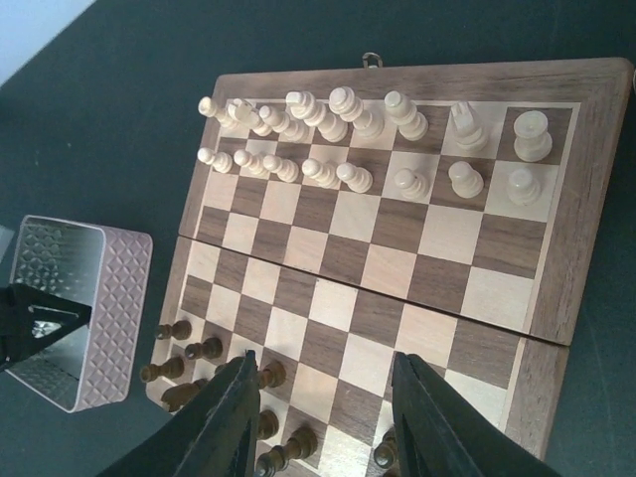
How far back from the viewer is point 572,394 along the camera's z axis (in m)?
0.201

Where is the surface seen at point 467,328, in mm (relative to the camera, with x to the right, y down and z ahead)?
(82, 48, 207)

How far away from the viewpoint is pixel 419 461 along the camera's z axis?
0.253 feet

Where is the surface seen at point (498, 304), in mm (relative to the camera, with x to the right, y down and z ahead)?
(96, 34, 201)

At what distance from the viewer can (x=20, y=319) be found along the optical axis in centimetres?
33.0

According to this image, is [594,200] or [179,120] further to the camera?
[179,120]

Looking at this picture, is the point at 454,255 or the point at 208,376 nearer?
the point at 454,255

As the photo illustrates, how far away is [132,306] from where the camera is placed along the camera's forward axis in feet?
1.238

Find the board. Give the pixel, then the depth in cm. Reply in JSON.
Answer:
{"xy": [596, 199], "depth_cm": 18.5}

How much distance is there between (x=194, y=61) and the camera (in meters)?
0.393

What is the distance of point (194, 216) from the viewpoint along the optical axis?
0.328 meters

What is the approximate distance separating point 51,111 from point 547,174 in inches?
24.55

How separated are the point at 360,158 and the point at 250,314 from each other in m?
0.135

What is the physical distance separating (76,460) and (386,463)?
38.6cm

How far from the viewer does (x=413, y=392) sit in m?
0.074

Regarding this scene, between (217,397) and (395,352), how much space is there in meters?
0.174

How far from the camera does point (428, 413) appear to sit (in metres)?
0.065

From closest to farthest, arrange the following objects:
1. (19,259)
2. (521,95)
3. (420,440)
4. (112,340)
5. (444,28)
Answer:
(420,440) → (521,95) → (444,28) → (112,340) → (19,259)
